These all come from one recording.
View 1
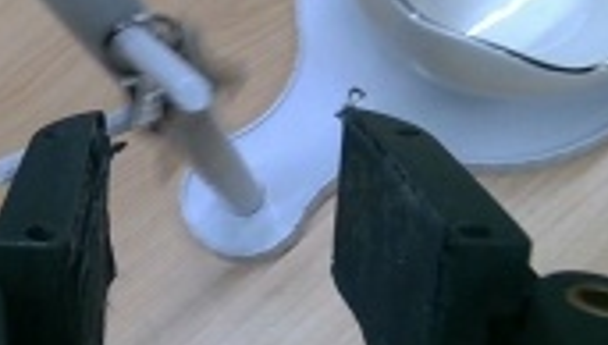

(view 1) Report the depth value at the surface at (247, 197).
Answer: Relative to the camera, the surface at (247, 197) sits at a depth of 338 millimetres.
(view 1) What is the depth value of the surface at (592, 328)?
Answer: From where the picture was taken, the surface at (592, 328) is about 71 millimetres away.
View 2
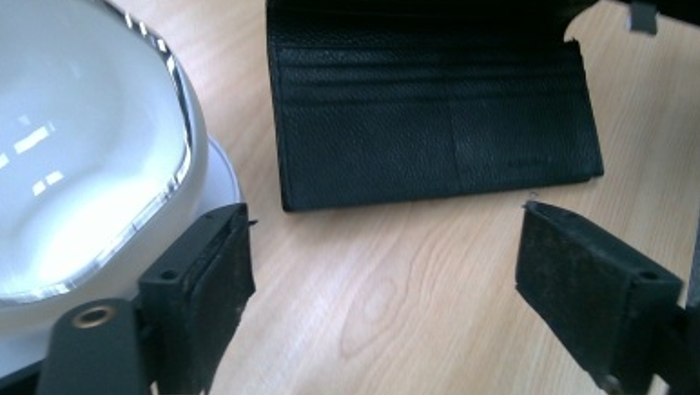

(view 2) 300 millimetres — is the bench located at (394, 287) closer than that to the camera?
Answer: yes
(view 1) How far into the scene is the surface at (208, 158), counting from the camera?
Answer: The estimated depth of the surface at (208, 158) from the camera is 280 millimetres.
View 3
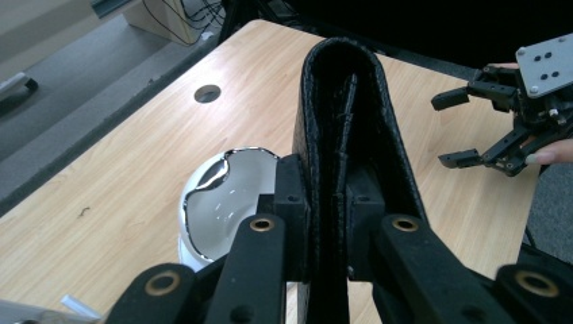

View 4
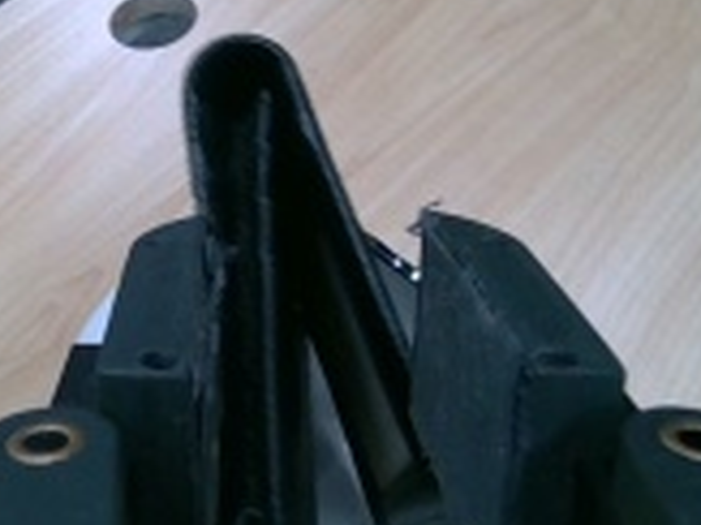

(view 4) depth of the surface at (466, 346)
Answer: The surface at (466, 346) appears at a camera distance of 92 millimetres.
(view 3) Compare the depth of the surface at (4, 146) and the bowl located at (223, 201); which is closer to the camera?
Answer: The nearer to the camera, of the surface at (4, 146) and the bowl located at (223, 201), is the bowl located at (223, 201).
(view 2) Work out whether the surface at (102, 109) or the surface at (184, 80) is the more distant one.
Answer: Between the surface at (102, 109) and the surface at (184, 80), the greater distance from the camera belongs to the surface at (102, 109).
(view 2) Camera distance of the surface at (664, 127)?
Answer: Seen from the camera, the surface at (664, 127) lies at a depth of 272 millimetres.
